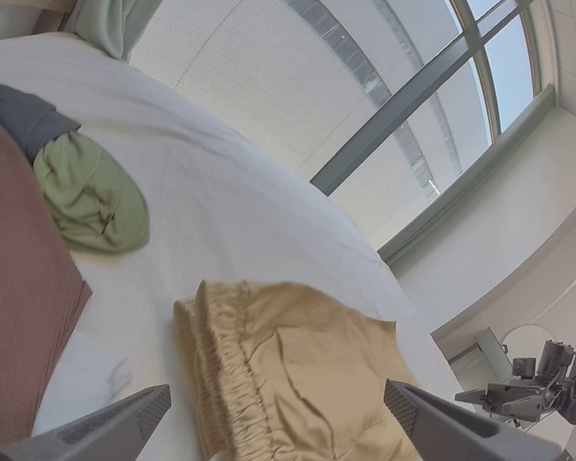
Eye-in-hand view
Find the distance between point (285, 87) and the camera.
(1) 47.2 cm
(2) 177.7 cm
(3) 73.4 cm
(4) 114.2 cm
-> 4
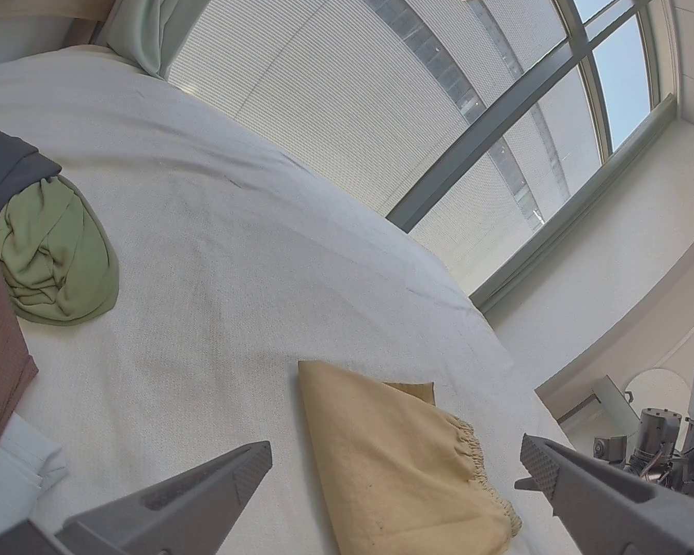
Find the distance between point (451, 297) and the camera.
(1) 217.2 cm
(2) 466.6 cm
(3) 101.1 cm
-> 3
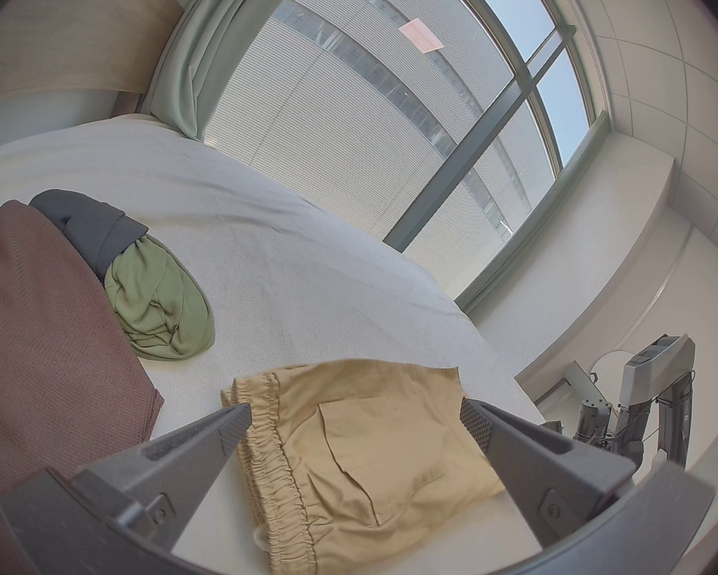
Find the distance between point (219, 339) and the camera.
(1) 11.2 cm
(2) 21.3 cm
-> 2
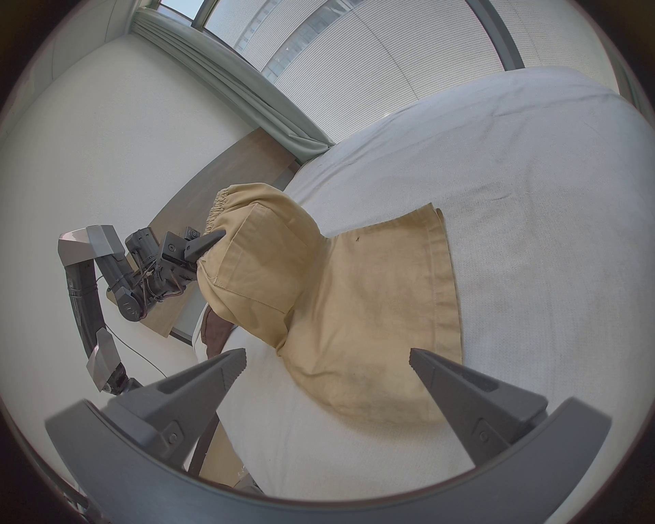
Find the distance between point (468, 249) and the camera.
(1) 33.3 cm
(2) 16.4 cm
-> 2
